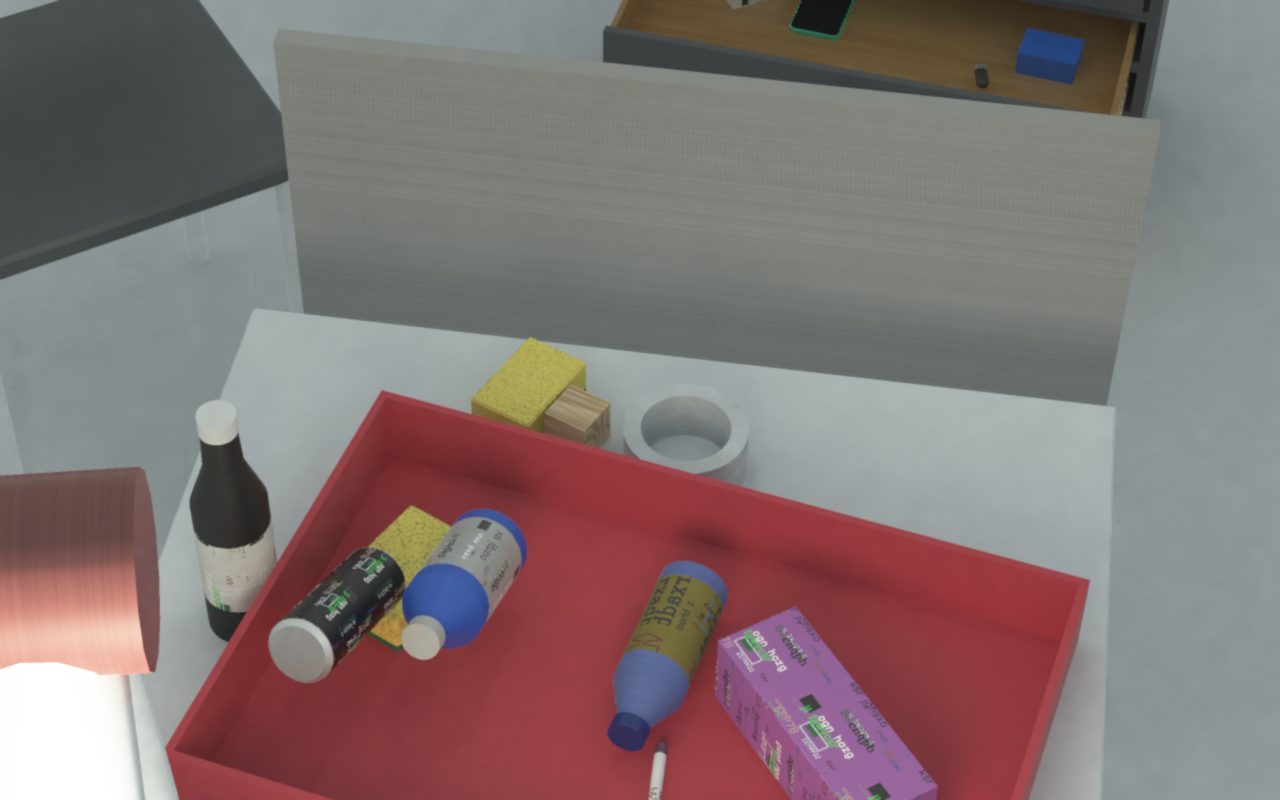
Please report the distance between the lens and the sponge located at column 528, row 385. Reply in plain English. The range from the camera to the sponge located at column 528, row 385 is 2.22 m.
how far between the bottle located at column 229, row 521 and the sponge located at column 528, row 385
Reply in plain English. The straight-line distance between the bottle located at column 229, row 521 and the sponge located at column 528, row 385 is 0.35 m.
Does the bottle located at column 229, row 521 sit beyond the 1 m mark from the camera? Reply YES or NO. YES
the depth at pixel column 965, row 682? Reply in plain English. Pixel column 965, row 682 appears at a camera distance of 2.05 m.
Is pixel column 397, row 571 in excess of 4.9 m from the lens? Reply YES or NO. NO
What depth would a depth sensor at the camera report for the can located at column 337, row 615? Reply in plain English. The distance from the camera to the can located at column 337, row 615 comes out to 1.94 m.
